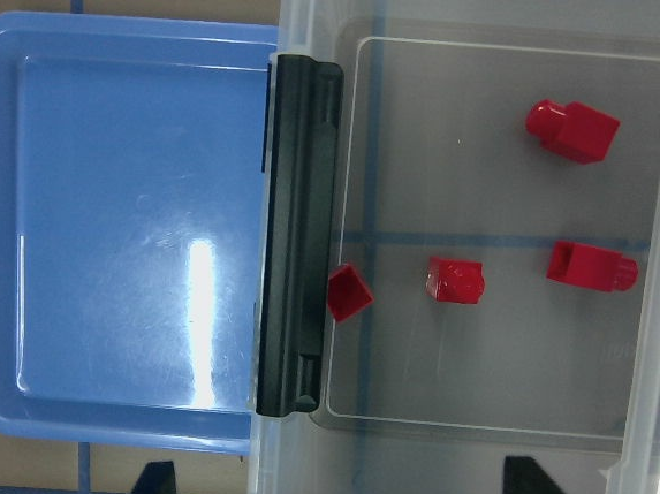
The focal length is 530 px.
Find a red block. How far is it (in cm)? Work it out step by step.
Location: (574, 131)
Endpoints: (530, 112), (610, 146)
Size in the image = √((610 − 530)² + (146 − 112)²) = 87 px
Physical size ≈ 6.1 cm
Distance = focal length × physical size / size in the image = 530 × 6.1 / 87 = 37.2 cm
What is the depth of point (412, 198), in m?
0.427
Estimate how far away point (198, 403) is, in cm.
45.4
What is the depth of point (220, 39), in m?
0.392
